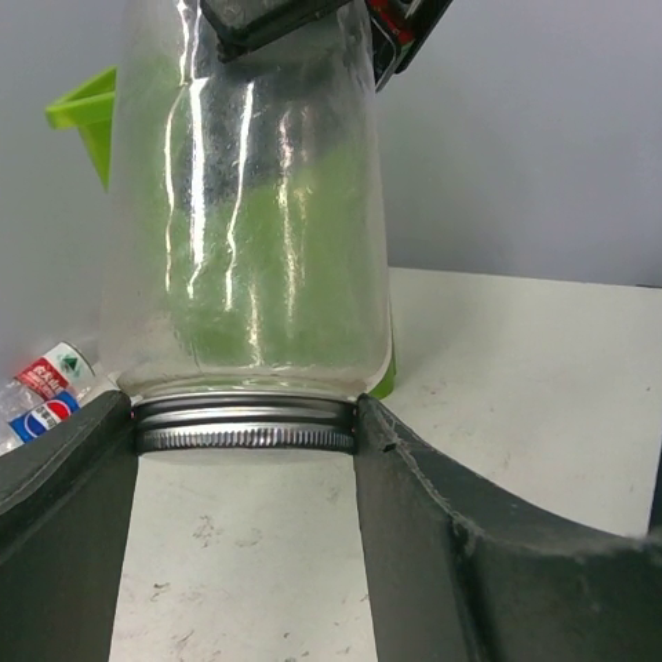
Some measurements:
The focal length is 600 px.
Input: Would the silver cap at pixel (203,419) be right of centre in a horizontally flipped copy of this image? Answer in JSON.
Output: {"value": "yes"}
Input: To reach the silver cap at pixel (203,419) starting at the bottle at pixel (53,386), which would be the wrong way to move in the image, left or right? Answer in JSON.
Output: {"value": "left"}
